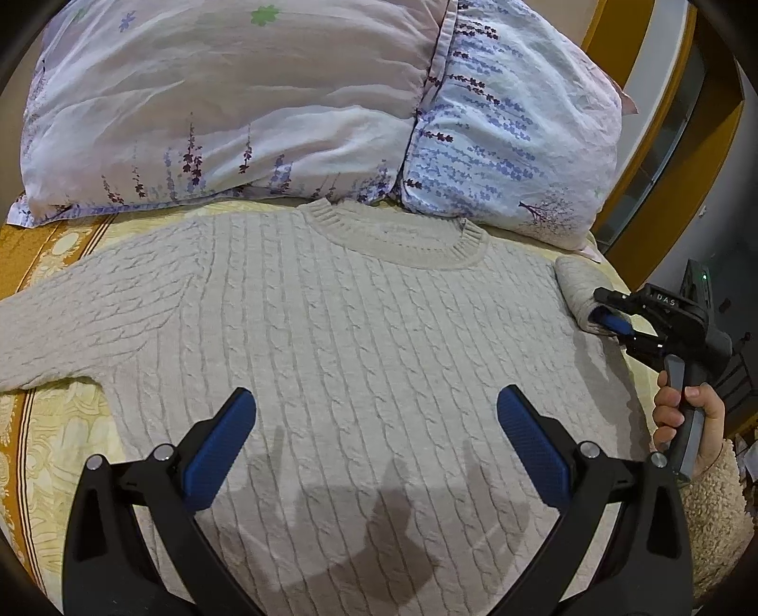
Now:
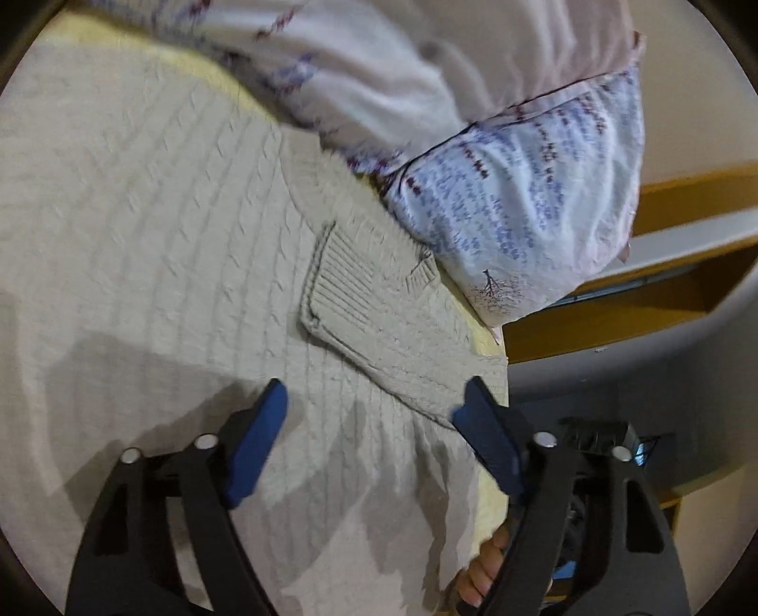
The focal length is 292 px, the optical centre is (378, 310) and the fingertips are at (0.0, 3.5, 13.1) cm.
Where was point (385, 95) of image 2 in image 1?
[340, 146]
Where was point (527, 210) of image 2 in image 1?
[502, 136]
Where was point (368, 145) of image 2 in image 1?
[361, 181]
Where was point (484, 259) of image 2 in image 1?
[509, 196]
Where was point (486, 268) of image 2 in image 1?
[518, 201]
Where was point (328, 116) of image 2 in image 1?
[321, 183]
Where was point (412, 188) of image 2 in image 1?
[414, 186]
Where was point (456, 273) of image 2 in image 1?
[500, 222]
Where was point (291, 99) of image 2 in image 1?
[291, 189]
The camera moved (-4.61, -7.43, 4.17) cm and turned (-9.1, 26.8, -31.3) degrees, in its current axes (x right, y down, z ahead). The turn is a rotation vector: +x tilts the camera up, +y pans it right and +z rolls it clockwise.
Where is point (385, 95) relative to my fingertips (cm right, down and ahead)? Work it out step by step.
In image 1: (340, 146)
Lens distortion: too large to triangulate
Estimated depth ≈ 16.8 cm
Right of the camera ≈ 0.6 cm
Down from the camera ≈ -15.4 cm
Offset = (right, down, depth) - fingertips = (0.6, -15.4, 16.8) - (0.0, 3.5, 13.1) = (0.6, -18.9, 3.7) cm
Between the fingers? no
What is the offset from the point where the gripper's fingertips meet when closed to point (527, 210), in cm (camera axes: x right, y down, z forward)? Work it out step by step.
In image 1: (502, 136)
Lens distortion: too large to triangulate
Estimated depth ≈ 27.2 cm
Right of the camera ≈ 16.1 cm
Down from the camera ≈ -10.8 cm
Offset = (right, down, depth) - fingertips = (16.1, -10.8, 27.2) - (0.0, 3.5, 13.1) = (16.1, -14.3, 14.1) cm
Between the fingers? no
